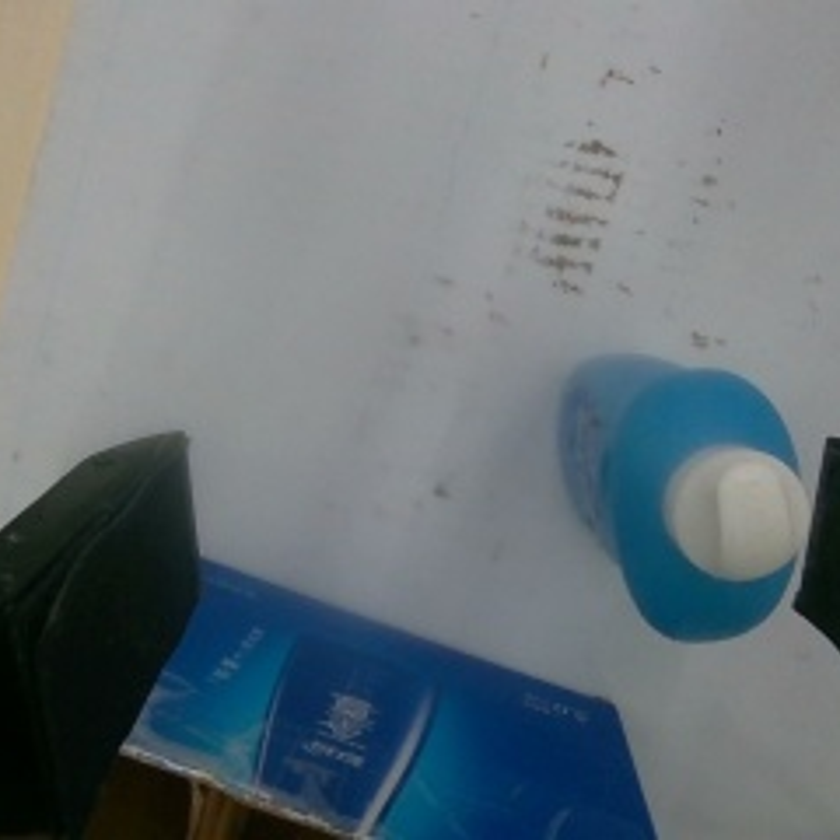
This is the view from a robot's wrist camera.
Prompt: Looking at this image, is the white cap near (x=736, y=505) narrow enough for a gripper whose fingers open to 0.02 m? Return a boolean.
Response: false

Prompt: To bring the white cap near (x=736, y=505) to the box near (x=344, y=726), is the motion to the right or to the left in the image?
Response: left

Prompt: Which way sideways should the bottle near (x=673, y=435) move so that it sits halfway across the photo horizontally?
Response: left

